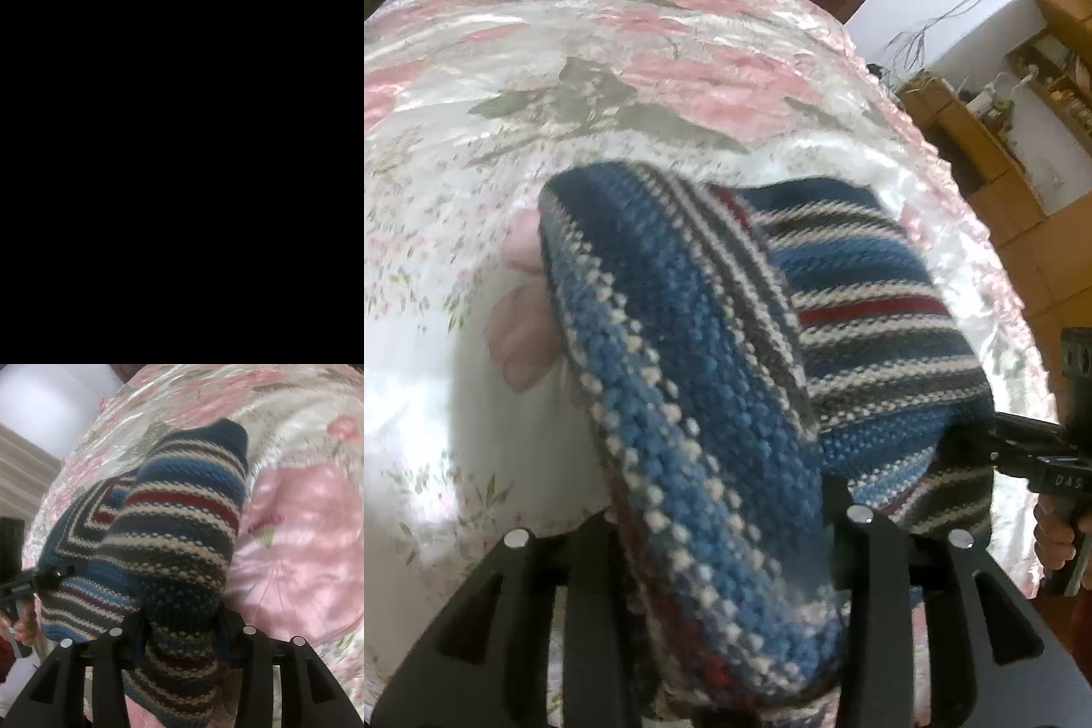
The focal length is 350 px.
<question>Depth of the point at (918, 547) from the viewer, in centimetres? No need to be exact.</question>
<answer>7 cm.</answer>
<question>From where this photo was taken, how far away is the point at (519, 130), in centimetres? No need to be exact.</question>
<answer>18 cm.</answer>
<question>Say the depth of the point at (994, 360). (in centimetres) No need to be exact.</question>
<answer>35 cm.</answer>
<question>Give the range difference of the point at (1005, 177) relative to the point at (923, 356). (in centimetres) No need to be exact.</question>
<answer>95 cm.</answer>
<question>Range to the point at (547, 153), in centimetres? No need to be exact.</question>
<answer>19 cm.</answer>
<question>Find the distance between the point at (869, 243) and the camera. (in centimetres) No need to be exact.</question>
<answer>18 cm.</answer>
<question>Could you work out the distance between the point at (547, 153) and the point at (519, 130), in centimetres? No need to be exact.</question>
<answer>4 cm.</answer>
